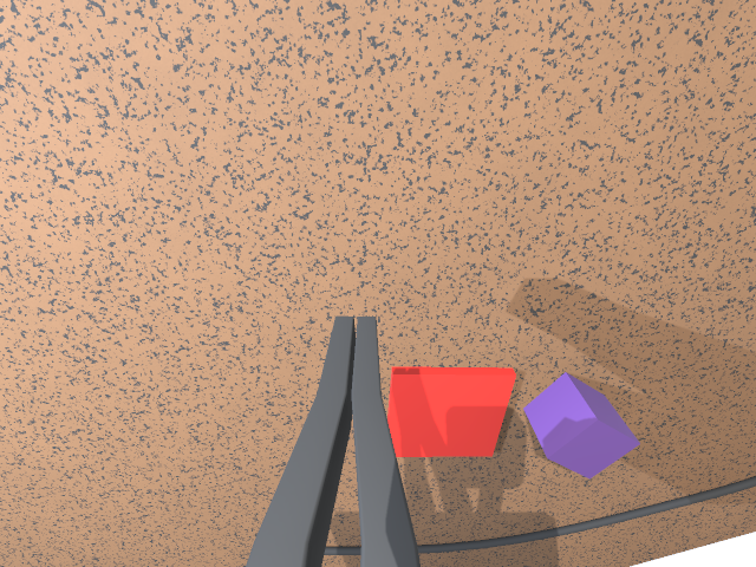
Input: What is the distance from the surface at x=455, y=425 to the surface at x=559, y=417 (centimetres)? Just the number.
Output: 6
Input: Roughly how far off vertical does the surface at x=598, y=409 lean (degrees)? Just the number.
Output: 0
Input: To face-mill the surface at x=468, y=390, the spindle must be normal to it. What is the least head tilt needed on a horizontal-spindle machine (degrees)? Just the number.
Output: 90
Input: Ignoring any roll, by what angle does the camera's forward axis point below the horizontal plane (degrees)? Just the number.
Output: 61
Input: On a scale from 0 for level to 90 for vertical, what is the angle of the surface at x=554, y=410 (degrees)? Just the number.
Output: 90
